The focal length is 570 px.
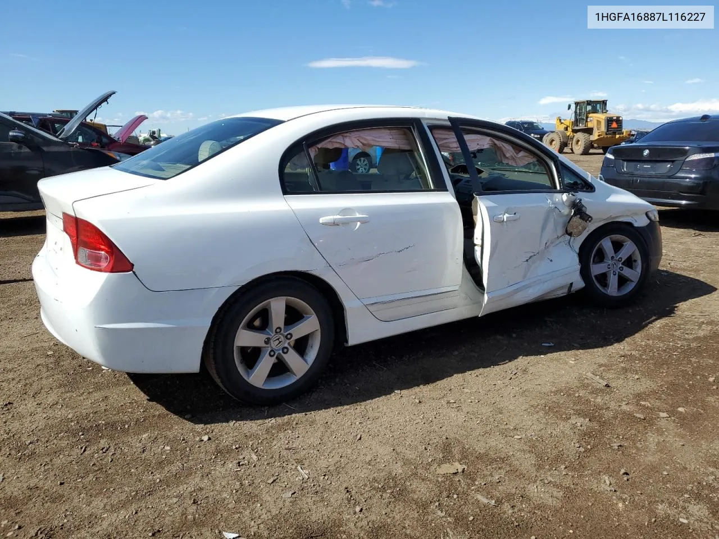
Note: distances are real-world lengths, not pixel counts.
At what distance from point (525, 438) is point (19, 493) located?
2.34m

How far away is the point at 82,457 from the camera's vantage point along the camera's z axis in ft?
8.82

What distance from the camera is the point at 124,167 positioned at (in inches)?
138

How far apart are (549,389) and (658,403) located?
0.59 m

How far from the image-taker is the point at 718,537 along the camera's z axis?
7.23 feet

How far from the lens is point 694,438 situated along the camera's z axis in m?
2.89

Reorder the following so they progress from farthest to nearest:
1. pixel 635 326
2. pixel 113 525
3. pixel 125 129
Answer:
pixel 125 129 > pixel 635 326 > pixel 113 525

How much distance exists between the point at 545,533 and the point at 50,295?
2583mm

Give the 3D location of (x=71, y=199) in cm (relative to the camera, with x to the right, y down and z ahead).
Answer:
(-143, -35, 283)

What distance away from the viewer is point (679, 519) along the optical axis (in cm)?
231

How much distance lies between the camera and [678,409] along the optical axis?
3.18m

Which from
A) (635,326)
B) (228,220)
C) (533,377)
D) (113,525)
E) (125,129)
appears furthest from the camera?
(125,129)

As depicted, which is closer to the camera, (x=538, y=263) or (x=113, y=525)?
(x=113, y=525)

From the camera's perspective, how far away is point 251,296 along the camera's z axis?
294 cm

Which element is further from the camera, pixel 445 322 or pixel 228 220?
pixel 445 322

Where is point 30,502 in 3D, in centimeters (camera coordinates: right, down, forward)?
(-137, 97, 238)

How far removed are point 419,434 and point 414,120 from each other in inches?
76.1

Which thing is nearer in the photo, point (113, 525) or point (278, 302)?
point (113, 525)

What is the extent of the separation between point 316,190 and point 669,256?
16.6 feet

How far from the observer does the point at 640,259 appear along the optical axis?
15.4 ft

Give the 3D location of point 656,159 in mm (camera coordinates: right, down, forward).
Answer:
(4203, -1560, 8070)

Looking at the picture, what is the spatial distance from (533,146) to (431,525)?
2.95m

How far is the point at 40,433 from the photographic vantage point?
2.89 meters
